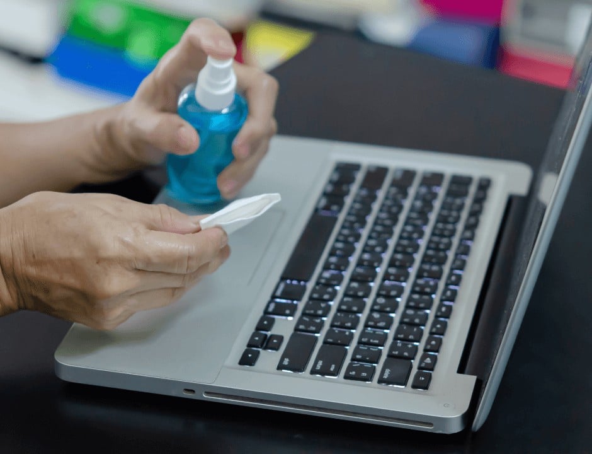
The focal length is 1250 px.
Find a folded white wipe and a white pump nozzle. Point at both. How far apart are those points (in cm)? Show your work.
Folded white wipe: at (240, 212), depth ≈ 88.1 cm
White pump nozzle: at (216, 84), depth ≈ 94.2 cm
Difference across the image ≈ 9.9 cm
Depth difference = 94.2 - 88.1 = 6.1 cm
Total distance = sqrt(difference across the image^2 + depth difference^2) = sqrt(9.9^2 + 6.1^2) = 11.6 cm
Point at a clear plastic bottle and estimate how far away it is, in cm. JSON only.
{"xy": [211, 130], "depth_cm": 98.2}
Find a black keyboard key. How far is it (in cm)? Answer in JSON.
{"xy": [309, 248], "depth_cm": 96.5}
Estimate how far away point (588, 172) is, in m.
1.110
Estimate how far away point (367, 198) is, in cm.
102.9
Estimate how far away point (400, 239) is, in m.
0.973
